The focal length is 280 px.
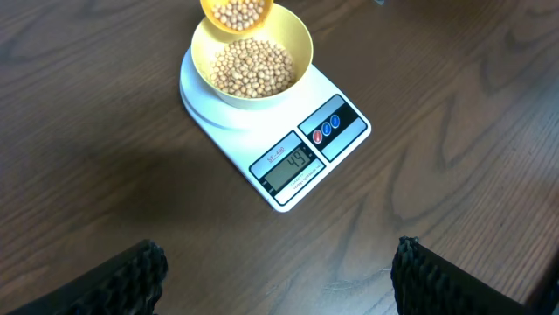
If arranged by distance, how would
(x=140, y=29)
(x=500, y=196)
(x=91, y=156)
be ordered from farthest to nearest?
(x=140, y=29) > (x=500, y=196) > (x=91, y=156)

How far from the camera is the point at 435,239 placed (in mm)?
319

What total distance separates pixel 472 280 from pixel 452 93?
15.23 inches

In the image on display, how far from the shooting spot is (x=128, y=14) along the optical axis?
0.385 m

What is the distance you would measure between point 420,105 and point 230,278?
1.039 feet

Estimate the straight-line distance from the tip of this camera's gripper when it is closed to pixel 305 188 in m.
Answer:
0.215

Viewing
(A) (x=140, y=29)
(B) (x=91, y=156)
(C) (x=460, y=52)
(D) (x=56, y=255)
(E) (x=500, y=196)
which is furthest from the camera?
(C) (x=460, y=52)

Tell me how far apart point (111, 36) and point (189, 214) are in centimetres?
26.3

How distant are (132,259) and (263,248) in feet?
0.759

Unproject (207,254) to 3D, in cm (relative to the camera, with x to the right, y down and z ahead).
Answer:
(-7.8, 10.0, 29.4)

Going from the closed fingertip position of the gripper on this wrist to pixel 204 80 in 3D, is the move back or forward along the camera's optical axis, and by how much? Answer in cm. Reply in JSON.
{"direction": "forward", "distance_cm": 16.6}

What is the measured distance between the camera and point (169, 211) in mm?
305

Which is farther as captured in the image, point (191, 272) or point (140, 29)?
point (140, 29)

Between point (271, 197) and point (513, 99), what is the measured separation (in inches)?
14.42

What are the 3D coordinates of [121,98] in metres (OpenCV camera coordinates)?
(-0.195, -0.072, 0.343)

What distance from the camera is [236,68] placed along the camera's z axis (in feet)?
1.040

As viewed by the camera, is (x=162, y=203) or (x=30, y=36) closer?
(x=162, y=203)

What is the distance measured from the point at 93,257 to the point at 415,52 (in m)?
0.472

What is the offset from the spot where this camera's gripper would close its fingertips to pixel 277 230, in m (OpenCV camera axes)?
(-0.004, 0.045, 0.212)

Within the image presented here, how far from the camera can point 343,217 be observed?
1.042 feet

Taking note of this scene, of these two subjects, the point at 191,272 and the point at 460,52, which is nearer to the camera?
the point at 191,272

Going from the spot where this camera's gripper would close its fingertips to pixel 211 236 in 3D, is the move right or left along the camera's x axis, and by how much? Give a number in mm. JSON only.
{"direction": "left", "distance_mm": 74}

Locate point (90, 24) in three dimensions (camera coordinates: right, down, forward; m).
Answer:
(-0.256, -0.176, 0.375)

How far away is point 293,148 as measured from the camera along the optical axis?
0.317 meters

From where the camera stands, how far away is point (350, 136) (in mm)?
332

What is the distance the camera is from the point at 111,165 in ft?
1.036

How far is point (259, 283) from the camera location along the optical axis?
0.289 meters
